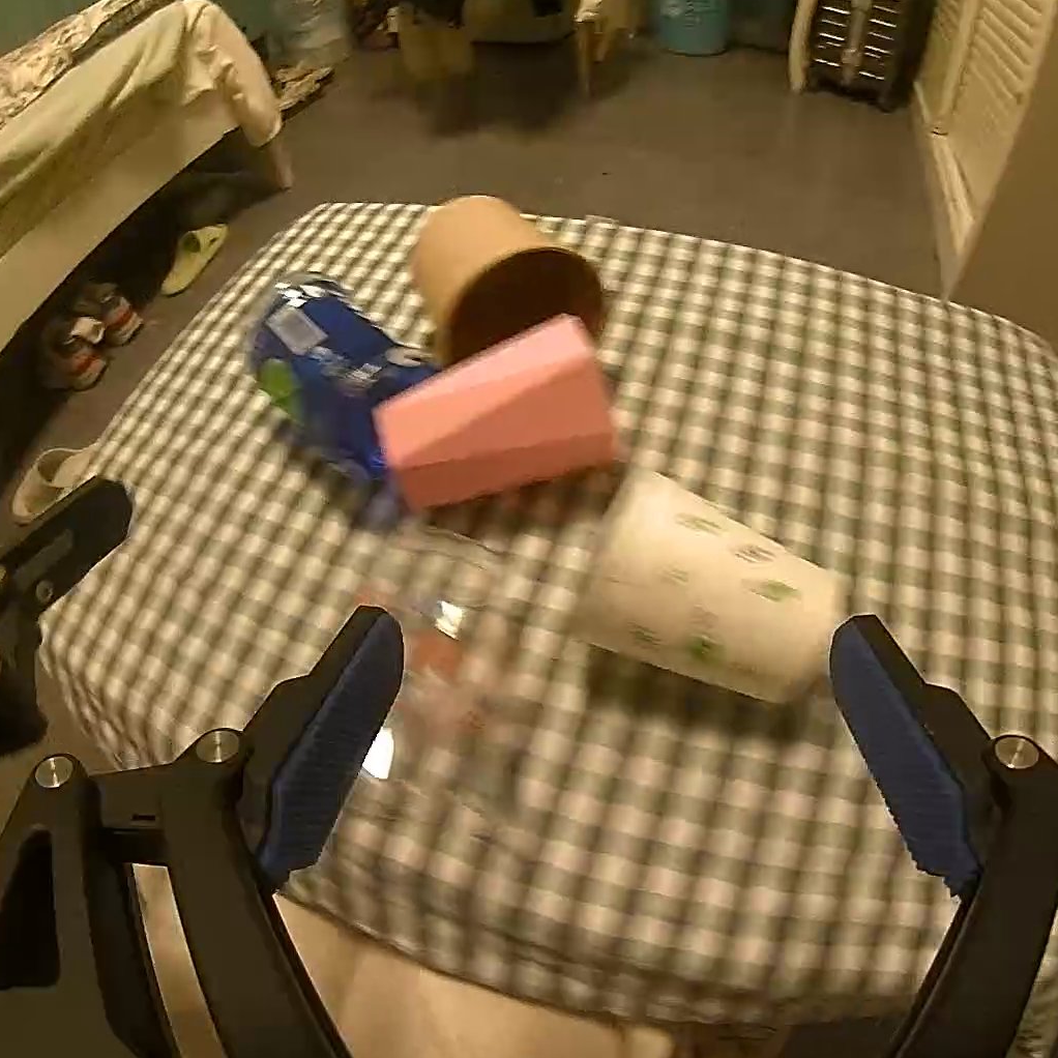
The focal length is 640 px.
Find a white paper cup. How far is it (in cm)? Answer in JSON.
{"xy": [691, 593], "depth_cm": 19.9}
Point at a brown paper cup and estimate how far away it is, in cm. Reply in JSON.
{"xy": [490, 275], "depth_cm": 28.5}
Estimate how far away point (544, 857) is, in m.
0.194
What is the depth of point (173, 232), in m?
1.347
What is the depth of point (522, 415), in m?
0.255
